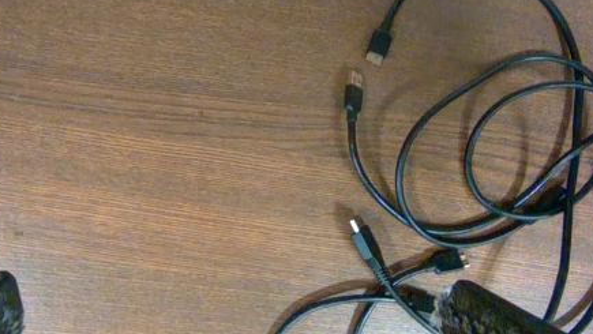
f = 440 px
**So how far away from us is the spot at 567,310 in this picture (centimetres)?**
38.4 centimetres.

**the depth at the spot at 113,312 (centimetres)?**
31.8 centimetres.

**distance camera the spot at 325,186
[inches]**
13.8 inches.

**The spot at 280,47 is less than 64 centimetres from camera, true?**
Yes.

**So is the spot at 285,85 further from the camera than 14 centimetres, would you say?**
Yes.

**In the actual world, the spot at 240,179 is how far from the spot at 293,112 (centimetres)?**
6.7 centimetres.

